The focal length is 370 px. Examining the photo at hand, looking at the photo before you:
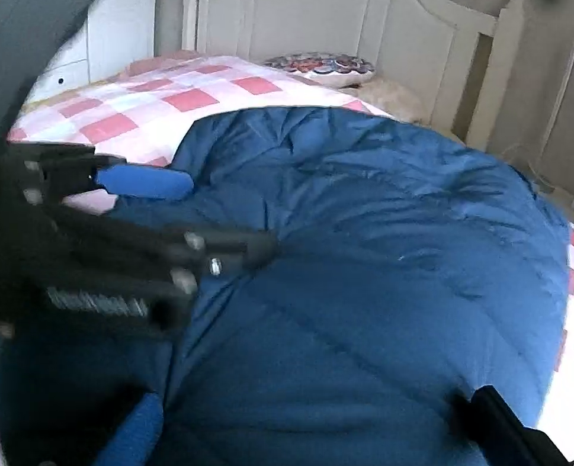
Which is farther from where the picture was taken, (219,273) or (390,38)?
(390,38)

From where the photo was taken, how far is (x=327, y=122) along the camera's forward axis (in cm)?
27.0

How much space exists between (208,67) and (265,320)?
55.0 centimetres

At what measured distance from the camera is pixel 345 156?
236mm

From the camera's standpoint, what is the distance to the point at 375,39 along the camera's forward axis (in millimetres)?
1131

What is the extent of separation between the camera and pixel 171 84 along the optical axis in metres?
0.48

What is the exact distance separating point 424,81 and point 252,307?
1181 mm

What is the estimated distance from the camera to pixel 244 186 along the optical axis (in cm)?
21.2

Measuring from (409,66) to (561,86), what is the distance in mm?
500

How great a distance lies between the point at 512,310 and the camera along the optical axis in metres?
0.14

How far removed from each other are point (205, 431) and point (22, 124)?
0.55m

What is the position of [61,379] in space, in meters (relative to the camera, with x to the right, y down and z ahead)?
(-0.079, 0.046, 0.101)

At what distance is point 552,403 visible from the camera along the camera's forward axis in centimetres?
17.6

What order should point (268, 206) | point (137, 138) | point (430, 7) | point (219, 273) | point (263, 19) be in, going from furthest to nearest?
point (263, 19), point (430, 7), point (137, 138), point (268, 206), point (219, 273)

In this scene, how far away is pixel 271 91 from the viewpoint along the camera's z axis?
0.51 metres

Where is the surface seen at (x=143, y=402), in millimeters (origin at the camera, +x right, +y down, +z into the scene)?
(-42, 46, 90)

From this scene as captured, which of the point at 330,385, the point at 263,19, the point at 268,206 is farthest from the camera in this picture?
the point at 263,19

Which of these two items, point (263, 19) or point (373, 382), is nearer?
point (373, 382)

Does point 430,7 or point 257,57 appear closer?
point 430,7

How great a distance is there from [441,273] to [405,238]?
0.03 m

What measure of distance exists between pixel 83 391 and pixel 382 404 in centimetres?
9.8

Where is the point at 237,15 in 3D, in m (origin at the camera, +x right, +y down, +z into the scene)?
(-0.239, -1.006, 1.462)

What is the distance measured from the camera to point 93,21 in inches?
63.22
